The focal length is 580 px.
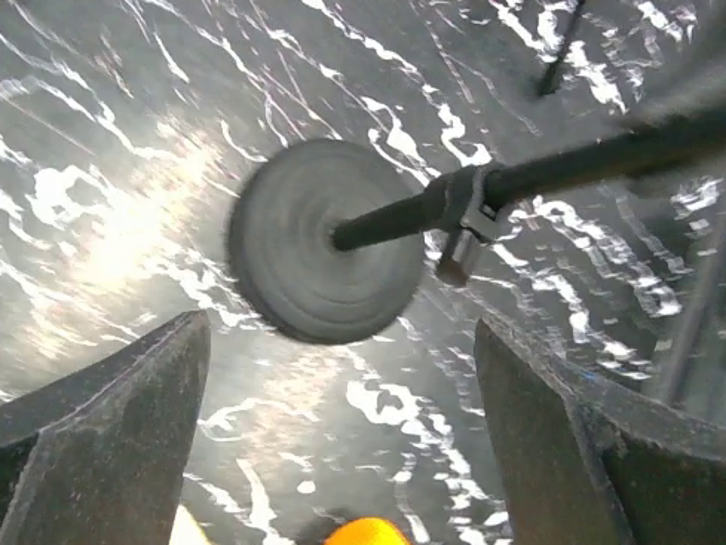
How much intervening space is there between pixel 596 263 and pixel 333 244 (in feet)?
0.699

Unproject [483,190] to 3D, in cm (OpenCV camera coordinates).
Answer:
(4.0, -2.7, 19.3)

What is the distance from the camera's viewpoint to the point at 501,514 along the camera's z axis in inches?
14.08

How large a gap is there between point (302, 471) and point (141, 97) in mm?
214

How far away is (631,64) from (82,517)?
51.8cm

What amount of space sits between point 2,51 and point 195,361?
0.755 ft

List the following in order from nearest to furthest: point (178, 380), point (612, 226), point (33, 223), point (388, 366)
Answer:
point (178, 380)
point (33, 223)
point (388, 366)
point (612, 226)

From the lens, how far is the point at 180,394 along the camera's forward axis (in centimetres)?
12.7

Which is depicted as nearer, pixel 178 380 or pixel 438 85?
pixel 178 380

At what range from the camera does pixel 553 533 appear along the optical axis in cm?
9.8

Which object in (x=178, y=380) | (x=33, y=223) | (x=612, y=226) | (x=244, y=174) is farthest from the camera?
(x=612, y=226)

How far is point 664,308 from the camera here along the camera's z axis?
45.1 centimetres

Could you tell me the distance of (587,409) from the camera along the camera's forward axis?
0.087 meters

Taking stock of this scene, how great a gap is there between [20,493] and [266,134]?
0.924ft

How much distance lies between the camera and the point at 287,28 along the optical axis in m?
0.343

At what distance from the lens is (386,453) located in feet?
1.084

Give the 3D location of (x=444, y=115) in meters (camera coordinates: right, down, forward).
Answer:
(0.054, -0.104, 0.384)

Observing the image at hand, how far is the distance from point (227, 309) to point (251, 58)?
0.145 metres

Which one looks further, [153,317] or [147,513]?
[153,317]

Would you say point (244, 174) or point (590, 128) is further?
point (590, 128)

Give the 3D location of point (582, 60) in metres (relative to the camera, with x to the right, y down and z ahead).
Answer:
(0.172, -0.166, 0.453)

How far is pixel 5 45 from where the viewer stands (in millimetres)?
274

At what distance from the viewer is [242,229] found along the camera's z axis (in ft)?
1.006
